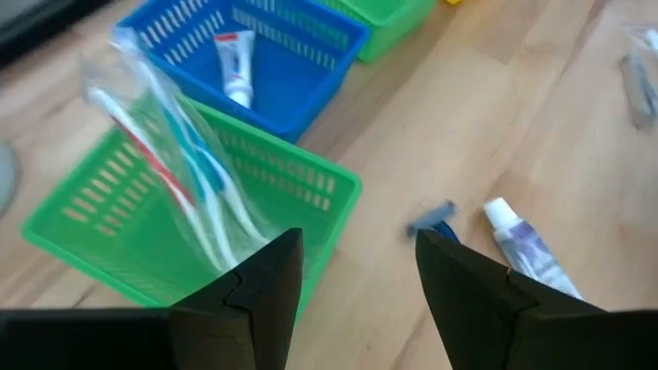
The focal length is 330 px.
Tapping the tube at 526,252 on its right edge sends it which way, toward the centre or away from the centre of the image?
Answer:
Toward the centre.
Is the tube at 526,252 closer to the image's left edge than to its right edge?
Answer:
No.
